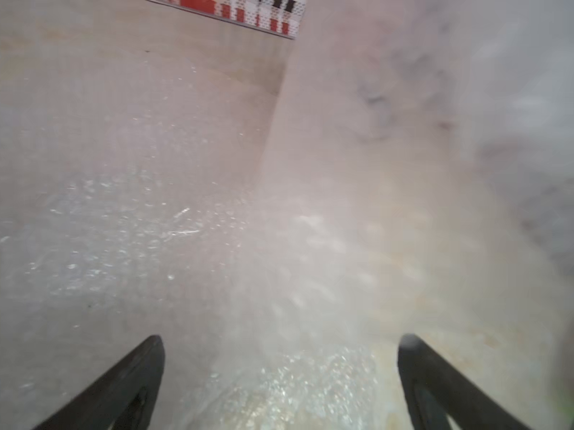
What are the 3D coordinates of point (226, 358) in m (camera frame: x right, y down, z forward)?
(-0.045, 0.100, 0.180)

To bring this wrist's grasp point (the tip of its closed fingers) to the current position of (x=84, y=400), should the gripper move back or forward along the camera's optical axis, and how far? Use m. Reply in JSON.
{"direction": "back", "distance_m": 0.034}

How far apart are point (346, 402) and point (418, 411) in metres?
0.138

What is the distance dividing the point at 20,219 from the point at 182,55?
0.297 metres

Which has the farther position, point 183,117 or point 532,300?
point 532,300

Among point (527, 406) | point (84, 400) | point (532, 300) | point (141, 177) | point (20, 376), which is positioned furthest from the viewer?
point (532, 300)

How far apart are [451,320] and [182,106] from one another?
1.336ft

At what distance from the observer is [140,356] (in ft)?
0.264

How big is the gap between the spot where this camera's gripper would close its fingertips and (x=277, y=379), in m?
0.114

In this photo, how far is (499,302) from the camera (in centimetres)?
35.3

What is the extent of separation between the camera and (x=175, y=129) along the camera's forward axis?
0.271m

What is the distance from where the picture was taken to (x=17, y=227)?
0.168 meters

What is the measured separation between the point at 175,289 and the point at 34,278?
0.293 ft

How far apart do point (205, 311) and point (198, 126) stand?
0.668ft

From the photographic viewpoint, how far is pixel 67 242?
175 mm

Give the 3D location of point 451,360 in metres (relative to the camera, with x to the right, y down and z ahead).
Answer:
(0.176, 0.146, 0.266)

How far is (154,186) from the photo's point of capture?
22.4 centimetres

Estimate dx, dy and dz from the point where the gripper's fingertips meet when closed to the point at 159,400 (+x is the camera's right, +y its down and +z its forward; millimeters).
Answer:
(-79, 62, 58)

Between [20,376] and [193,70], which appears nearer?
[20,376]

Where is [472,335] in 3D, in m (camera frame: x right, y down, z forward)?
(0.221, 0.135, 0.297)

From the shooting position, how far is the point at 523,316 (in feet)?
1.176

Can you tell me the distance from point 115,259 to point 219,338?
0.098 metres

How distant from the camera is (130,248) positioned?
189 mm

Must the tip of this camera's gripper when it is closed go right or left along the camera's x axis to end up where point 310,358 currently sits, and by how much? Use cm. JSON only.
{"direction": "right", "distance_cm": 2.2}

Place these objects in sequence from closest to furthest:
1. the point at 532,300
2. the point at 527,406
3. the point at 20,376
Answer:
1. the point at 20,376
2. the point at 527,406
3. the point at 532,300

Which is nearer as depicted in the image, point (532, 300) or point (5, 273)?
point (5, 273)

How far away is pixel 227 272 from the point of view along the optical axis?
0.210 m
